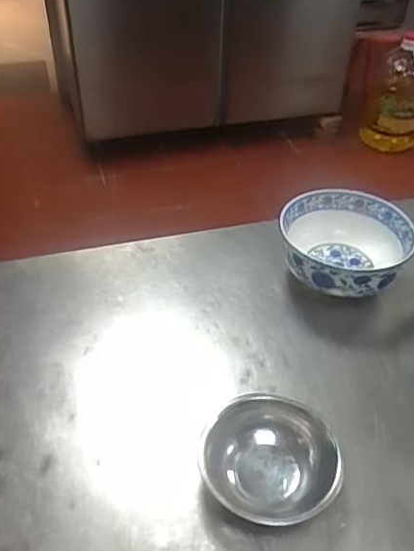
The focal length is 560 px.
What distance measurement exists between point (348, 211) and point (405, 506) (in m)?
0.391

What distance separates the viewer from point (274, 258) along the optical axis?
75.8cm

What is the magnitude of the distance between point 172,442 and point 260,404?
97mm

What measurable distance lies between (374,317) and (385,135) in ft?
6.134

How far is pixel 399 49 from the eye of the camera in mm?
2115

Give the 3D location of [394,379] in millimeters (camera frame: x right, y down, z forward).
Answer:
(213, 118, 632)

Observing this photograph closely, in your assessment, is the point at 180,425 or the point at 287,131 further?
the point at 287,131

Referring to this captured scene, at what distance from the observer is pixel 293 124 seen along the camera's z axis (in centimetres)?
236.1

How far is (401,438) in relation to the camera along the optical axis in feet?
1.880

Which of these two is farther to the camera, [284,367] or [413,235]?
[413,235]

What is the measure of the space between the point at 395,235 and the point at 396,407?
237mm

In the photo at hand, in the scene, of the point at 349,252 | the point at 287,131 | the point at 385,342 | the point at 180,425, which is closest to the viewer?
the point at 180,425

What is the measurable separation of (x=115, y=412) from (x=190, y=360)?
0.338ft

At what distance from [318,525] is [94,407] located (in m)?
0.253

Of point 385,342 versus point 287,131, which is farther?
point 287,131

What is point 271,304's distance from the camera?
0.703 m

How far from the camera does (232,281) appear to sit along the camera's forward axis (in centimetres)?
73.2

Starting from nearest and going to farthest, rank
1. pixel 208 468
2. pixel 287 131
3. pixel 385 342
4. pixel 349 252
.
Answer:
pixel 208 468 < pixel 385 342 < pixel 349 252 < pixel 287 131

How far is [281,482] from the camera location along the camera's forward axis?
20.74 inches

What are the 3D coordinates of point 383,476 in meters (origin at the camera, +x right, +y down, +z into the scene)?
(0.170, 0.193, 0.535)

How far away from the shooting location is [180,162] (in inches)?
89.88

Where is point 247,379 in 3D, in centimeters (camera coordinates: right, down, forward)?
(4.6, 11.5, 62.3)

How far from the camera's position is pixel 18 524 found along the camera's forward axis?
19.78 inches
